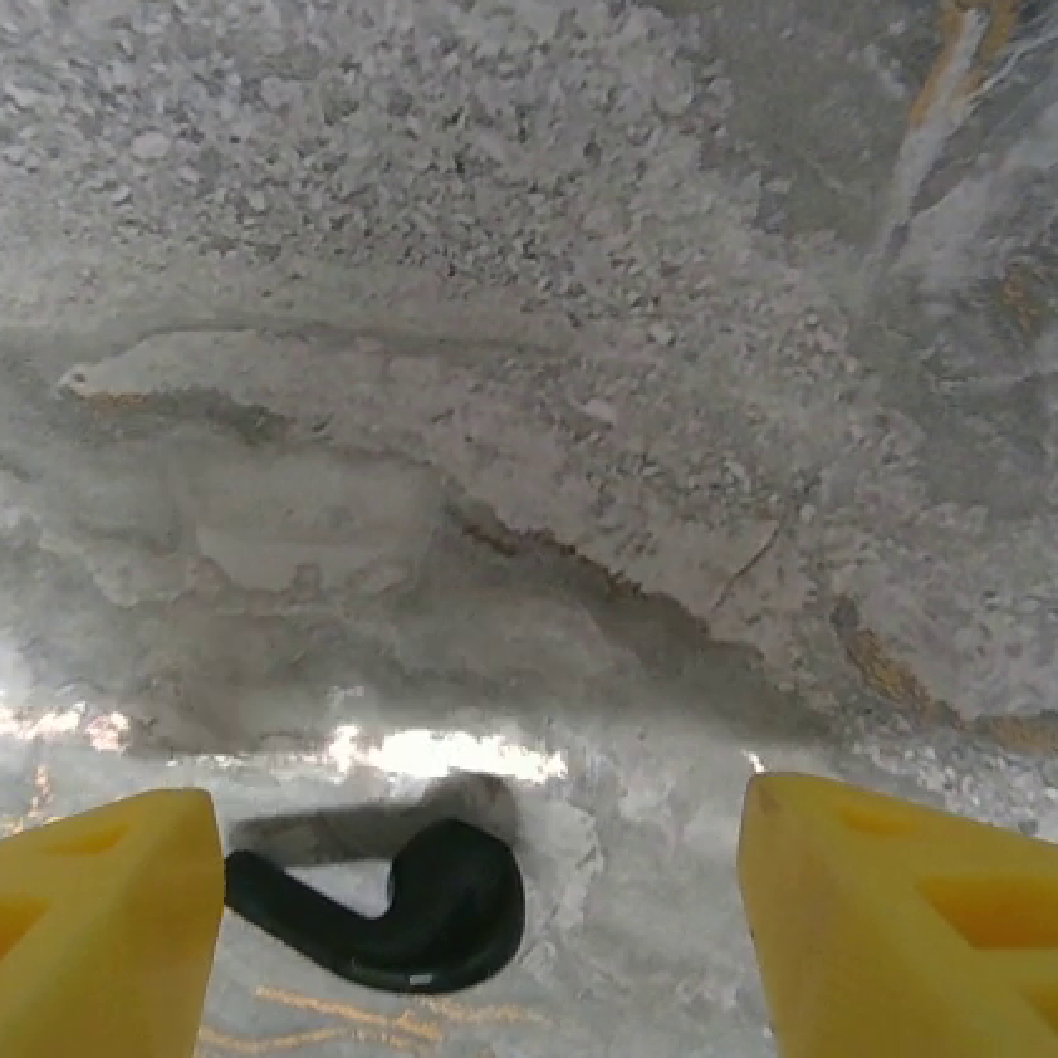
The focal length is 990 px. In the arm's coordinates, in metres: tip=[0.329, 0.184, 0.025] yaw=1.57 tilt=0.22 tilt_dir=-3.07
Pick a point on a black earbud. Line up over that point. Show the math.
Black earbud: at (400, 908)
Spot straight below the gripper: (479, 759)
Offset right in the picture: about -0.009 m
Offset up in the picture: about -0.012 m
Picture right, in the arm's axes = (cos(yaw), sin(yaw)) = (cos(1.57), sin(1.57)) = (0.001, 1.000)
Picture up, in the arm's axes = (-sin(yaw), cos(yaw)) = (-1.000, 0.001)
Move = offset right * picture right + offset up * picture up = -0.009 * (0.001, 1.000) + (-0.012) * (-1.000, 0.001) = (0.012, -0.009) m
New position = tip + move = (0.329, 0.184) + (0.012, -0.009) = (0.341, 0.175) m
Length of the move = sqrt(0.012^2 + (-0.009)^2) = 0.015 m
Lined up before moving (within 0.02 m)? 0.015 < 0.02, so yes
